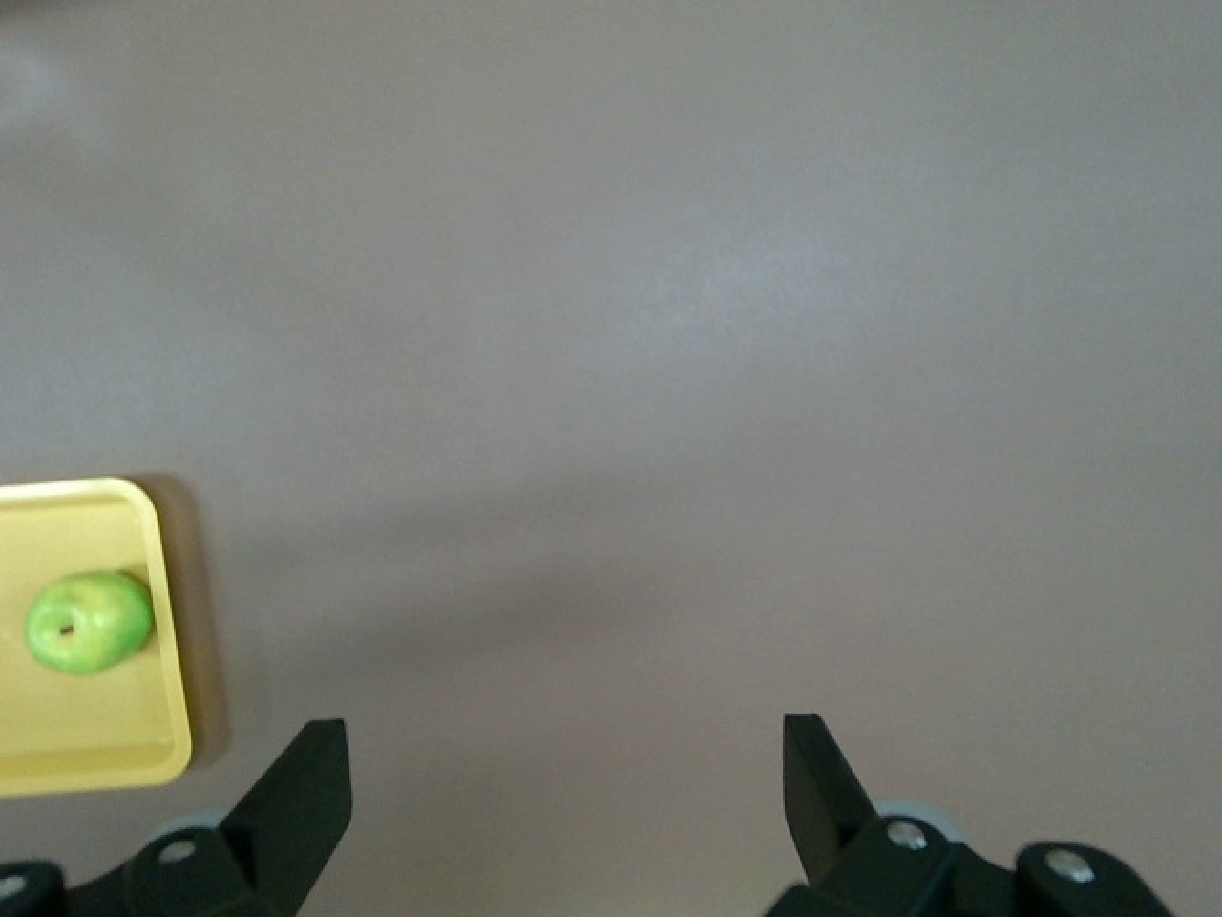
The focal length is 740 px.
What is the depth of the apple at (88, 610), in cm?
58.2
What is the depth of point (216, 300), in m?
0.60
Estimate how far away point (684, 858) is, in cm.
65.6
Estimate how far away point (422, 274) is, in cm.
59.7
